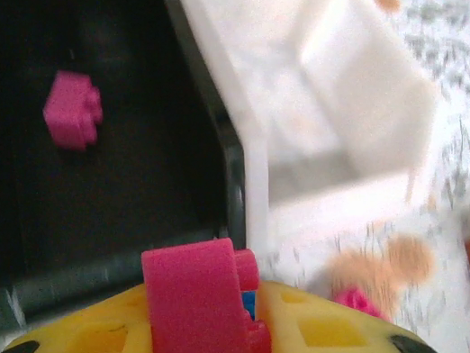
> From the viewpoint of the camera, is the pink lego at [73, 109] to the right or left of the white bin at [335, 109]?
left
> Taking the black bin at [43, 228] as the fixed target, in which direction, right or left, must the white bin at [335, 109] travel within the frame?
left
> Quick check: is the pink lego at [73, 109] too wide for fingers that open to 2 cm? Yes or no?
yes
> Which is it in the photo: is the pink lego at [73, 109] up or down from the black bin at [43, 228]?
up
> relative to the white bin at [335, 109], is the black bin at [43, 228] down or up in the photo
down
